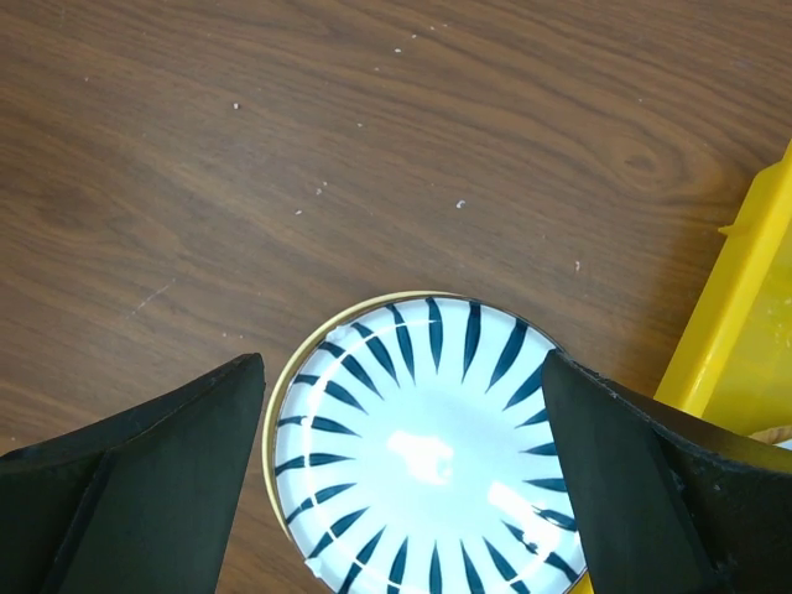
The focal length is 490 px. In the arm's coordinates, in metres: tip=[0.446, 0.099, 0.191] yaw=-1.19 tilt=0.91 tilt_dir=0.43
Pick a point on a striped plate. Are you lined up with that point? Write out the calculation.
Striped plate: at (413, 473)
Spot straight below the gripper: (419, 341)
Offset right in the picture ≈ -0.004 m
Offset up in the picture ≈ -0.082 m
Picture right, in the arm's axes = (cos(yaw), sin(yaw)) = (cos(-1.19), sin(-1.19)) = (0.372, -0.928)
Picture up, in the arm's axes = (-sin(yaw), cos(yaw)) = (0.928, 0.372)
Move = offset right × picture right + offset up × picture up = -0.004 × (0.372, -0.928) + (-0.082) × (0.928, 0.372) = (-0.078, -0.027) m
Target = tip + move = (0.446, 0.099) + (-0.078, -0.027) = (0.368, 0.072) m
Distance to move = √((-0.078)² + (-0.027)²) = 0.083 m
Lined up (within 0.02 m)? 0.083 ≥ 0.02, so no
